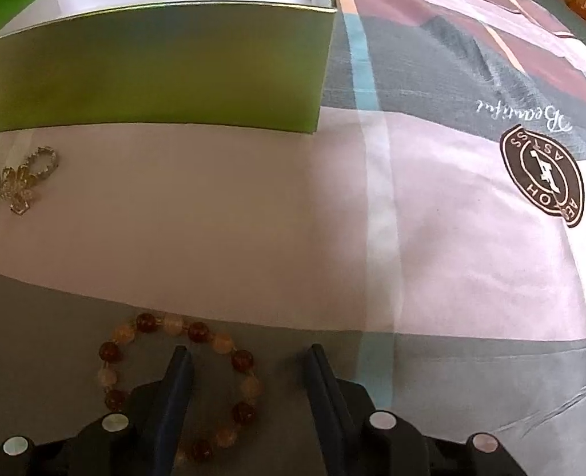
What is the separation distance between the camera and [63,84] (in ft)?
0.476

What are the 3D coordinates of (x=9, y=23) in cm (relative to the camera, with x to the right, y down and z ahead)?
(-24.4, -20.6, 19.4)

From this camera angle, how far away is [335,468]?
65 mm

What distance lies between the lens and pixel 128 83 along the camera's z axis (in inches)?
5.93

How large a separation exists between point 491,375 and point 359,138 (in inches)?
5.30

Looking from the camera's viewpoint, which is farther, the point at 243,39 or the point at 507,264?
the point at 507,264

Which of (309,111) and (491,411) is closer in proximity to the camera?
(491,411)

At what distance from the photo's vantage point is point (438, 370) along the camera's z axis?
125 millimetres

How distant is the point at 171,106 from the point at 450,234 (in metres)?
0.154

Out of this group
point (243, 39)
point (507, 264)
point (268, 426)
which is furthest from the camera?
point (507, 264)

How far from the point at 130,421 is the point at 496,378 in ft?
0.464

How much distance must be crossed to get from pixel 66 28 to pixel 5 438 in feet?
0.601

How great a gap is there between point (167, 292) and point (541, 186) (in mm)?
229

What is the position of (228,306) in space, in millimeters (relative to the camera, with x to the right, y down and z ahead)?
(-24, 26, 129)

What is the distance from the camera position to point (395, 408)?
117 millimetres

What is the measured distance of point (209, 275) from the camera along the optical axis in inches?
5.32

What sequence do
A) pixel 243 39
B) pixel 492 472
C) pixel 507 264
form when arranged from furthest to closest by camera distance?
pixel 507 264 > pixel 243 39 > pixel 492 472

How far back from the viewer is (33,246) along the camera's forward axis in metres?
0.132

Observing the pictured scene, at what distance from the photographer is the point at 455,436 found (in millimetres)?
112

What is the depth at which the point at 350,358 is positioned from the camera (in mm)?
125

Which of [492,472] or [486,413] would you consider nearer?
[492,472]

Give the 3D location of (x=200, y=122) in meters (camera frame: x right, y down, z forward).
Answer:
(-0.047, -0.063, 0.176)

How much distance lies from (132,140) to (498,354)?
0.208 m
